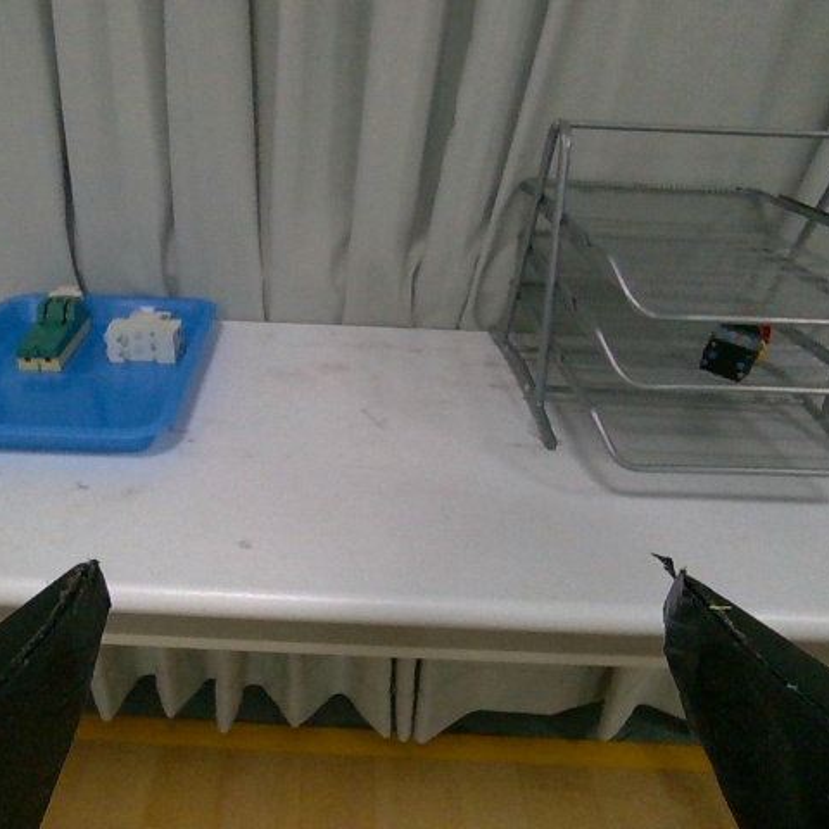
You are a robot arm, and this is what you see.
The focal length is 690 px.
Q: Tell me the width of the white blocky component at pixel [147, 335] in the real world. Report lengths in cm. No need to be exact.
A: approx. 6 cm
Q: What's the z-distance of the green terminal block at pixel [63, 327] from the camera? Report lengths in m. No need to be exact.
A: approx. 0.75 m
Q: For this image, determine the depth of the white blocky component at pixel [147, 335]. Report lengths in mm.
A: approx. 733 mm
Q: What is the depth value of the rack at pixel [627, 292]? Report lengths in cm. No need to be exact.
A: approx. 48 cm
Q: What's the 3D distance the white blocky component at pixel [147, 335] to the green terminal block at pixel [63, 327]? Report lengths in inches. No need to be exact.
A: approx. 4 in
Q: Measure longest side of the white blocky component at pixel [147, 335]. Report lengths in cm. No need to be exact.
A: approx. 8 cm
